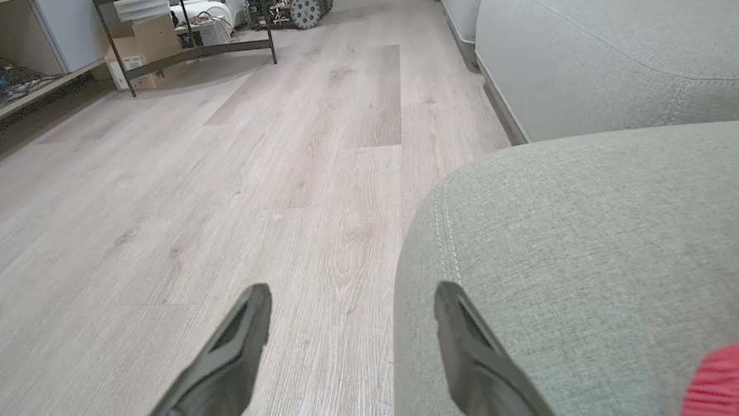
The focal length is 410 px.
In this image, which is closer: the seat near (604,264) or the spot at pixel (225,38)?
the seat near (604,264)
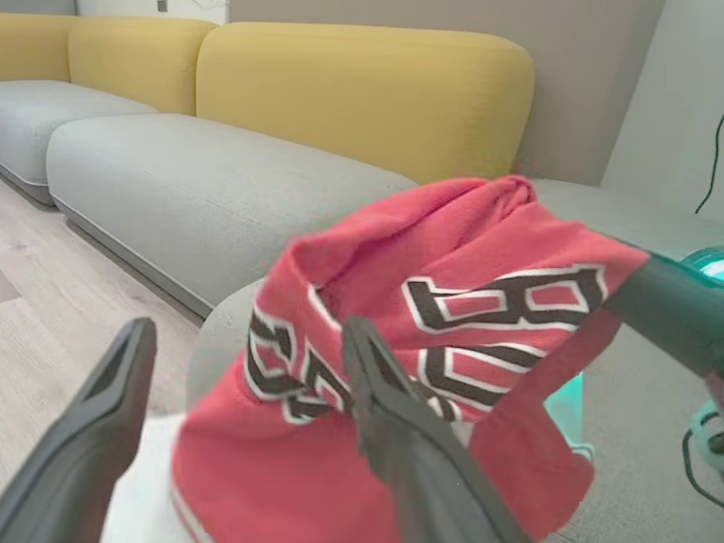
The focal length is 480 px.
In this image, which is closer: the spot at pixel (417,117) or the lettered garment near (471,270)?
the lettered garment near (471,270)
